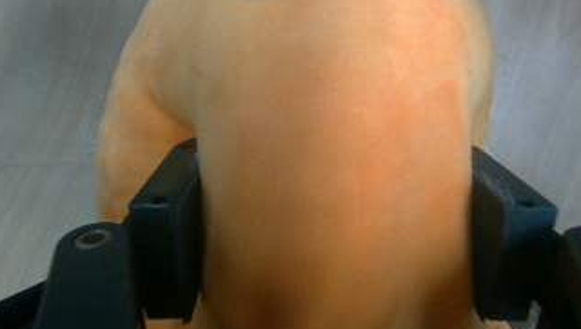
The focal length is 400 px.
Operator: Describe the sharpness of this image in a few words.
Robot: Soft and slightly blurry
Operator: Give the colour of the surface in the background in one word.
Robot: Grey
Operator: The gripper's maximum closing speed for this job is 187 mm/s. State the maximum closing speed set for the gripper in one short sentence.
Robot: The maximum closing speed is 187 mm/s.
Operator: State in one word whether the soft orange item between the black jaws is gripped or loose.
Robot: Gripped
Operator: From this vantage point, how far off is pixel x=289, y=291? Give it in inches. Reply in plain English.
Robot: I'd estimate 2.8 inches.
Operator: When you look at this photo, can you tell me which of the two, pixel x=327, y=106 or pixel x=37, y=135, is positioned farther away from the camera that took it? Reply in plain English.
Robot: That would be pixel x=37, y=135.
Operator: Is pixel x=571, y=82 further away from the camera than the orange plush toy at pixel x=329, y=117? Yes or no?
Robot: Yes
